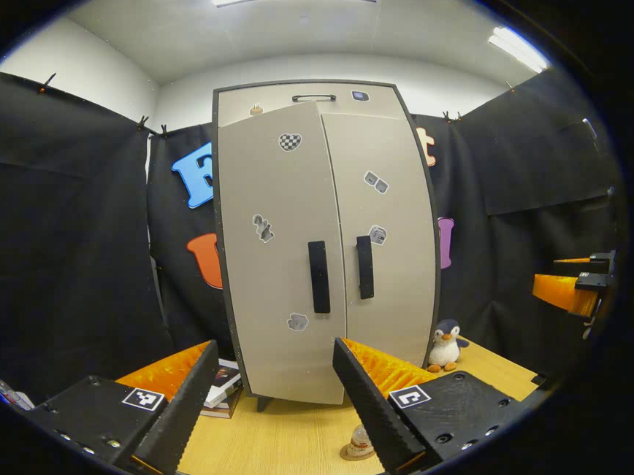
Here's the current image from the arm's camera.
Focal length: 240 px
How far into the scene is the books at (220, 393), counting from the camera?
Roughly 49.8 cm from the viewpoint.

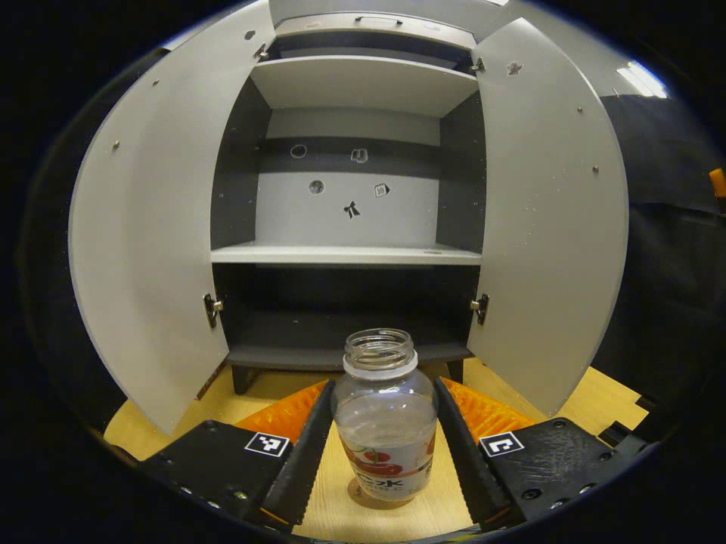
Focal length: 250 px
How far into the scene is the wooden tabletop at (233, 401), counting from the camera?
Roughly 36.9 cm from the viewpoint.

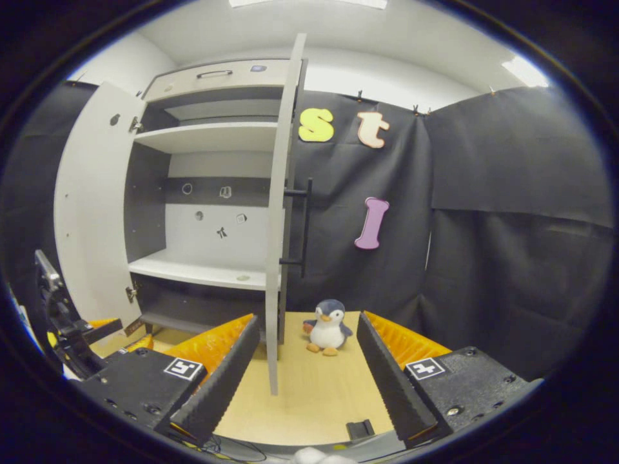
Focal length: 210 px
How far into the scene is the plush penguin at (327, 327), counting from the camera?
Roughly 64.3 cm from the viewpoint.

